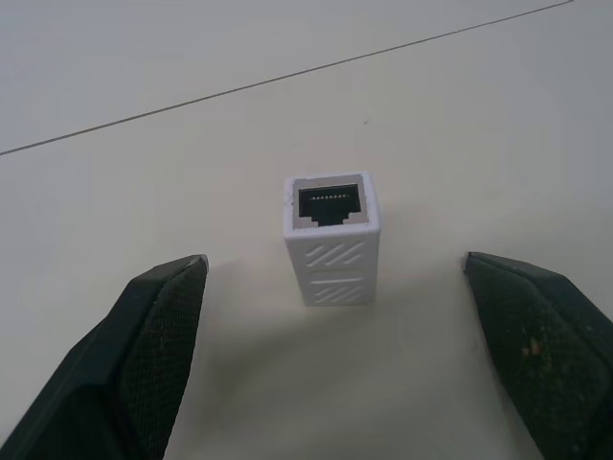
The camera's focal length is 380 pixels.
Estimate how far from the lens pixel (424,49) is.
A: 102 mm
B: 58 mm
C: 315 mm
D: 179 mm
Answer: D
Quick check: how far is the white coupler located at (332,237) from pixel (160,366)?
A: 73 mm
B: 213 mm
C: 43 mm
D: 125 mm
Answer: C
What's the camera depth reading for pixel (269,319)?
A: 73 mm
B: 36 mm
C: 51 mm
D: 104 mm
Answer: D
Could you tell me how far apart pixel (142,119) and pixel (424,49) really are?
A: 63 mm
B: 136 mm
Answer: B
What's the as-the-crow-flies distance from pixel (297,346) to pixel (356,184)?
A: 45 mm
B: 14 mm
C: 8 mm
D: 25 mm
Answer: A
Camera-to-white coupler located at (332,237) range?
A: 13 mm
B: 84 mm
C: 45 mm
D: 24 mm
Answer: B
